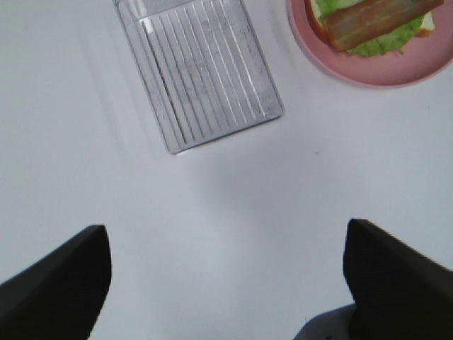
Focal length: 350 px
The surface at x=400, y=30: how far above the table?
~29 mm.
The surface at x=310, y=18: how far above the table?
~17 mm.
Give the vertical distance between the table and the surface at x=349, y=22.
~37 mm.
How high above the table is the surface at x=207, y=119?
~0 mm.
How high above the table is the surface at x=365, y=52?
~23 mm.
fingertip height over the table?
~288 mm.
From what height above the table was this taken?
~411 mm.
